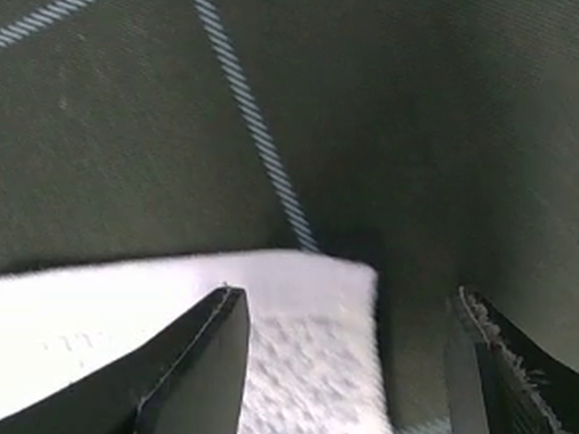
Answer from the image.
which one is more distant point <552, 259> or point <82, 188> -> Looks like point <82, 188>.
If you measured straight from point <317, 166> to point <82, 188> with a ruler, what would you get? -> The distance is about 52 mm.
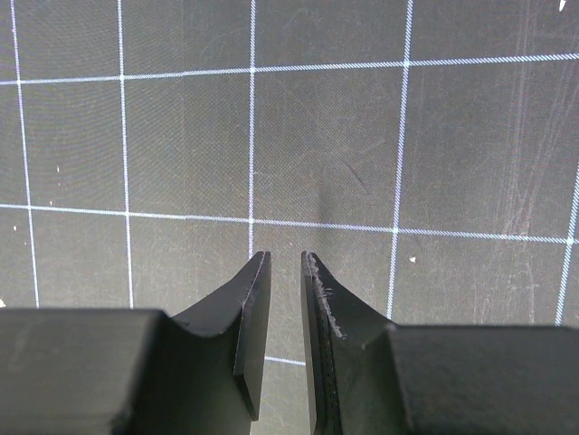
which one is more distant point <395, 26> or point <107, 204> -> Looks like point <107, 204>.
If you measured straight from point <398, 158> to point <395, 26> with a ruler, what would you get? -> The distance is about 83 mm.
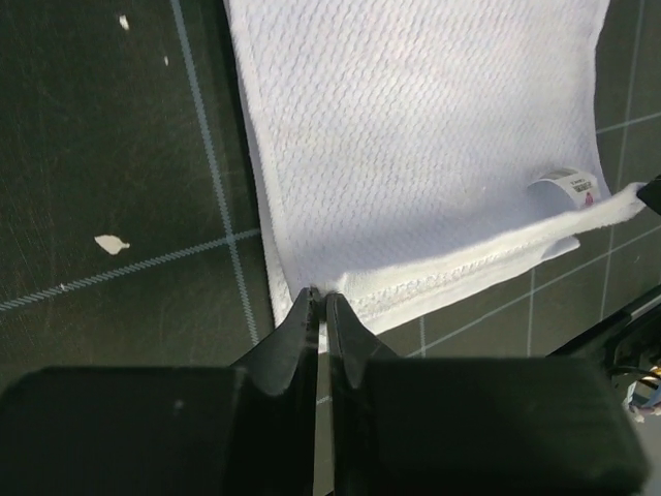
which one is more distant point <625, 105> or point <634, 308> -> Looks like point <634, 308>.
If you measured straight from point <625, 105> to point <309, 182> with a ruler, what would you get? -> The distance is about 274 mm.
